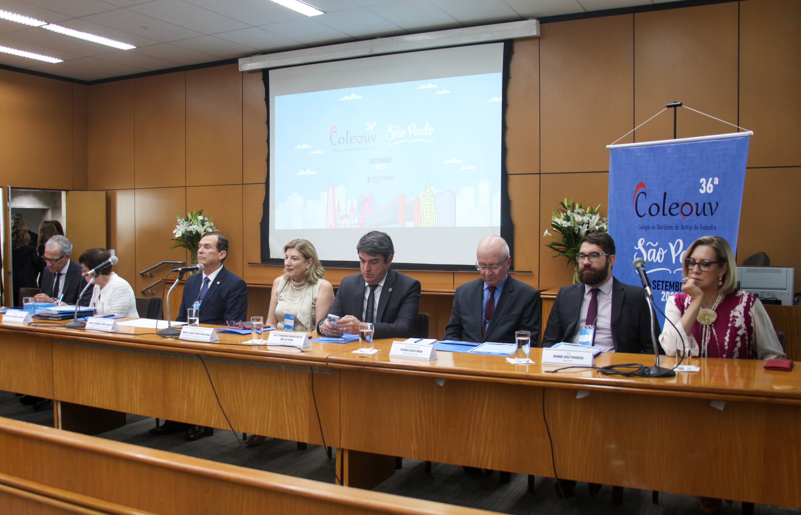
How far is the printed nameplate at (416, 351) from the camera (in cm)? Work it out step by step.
Edges: (390, 348), (436, 353)
Real size across the view ≈ 19.2 cm
Apparent size = √((436 - 390)² + (353 - 348)²) = 46 px
Focal length ≈ 560 px
Distance = focal length · real size / apparent size = 560 · 19.2 / 46 = 233.7 cm
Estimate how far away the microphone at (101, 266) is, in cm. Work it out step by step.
Edges: (85, 276), (117, 256)
Real size across the view ≈ 23.2 cm
Apparent size = √((117 - 85)² + (276 - 256)²) = 38 px
Distance = focal length · real size / apparent size = 560 · 23.2 / 38 = 341.9 cm
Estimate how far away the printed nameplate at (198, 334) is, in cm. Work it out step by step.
Edges: (179, 334), (218, 338)
Real size across the view ≈ 20.0 cm
Apparent size = √((218 - 179)² + (338 - 334)²) = 39 px
Distance = focal length · real size / apparent size = 560 · 20.0 / 39 = 287.2 cm
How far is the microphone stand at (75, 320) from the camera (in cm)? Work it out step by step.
Edges: (94, 270), (68, 327)
Real size across the view ≈ 36.6 cm
Apparent size = √((94 - 68)² + (327 - 270)²) = 63 px
Distance = focal length · real size / apparent size = 560 · 36.6 / 63 = 325.3 cm
